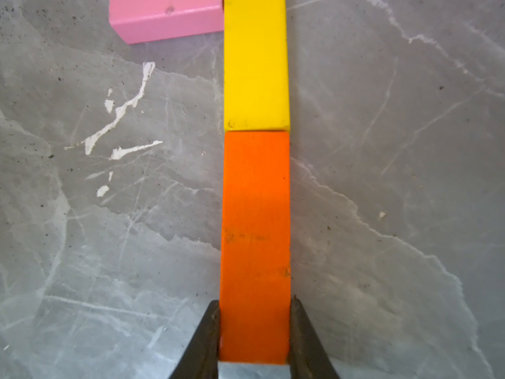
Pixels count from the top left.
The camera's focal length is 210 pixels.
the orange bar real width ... 2.7 centimeters
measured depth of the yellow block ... 9.5 centimeters
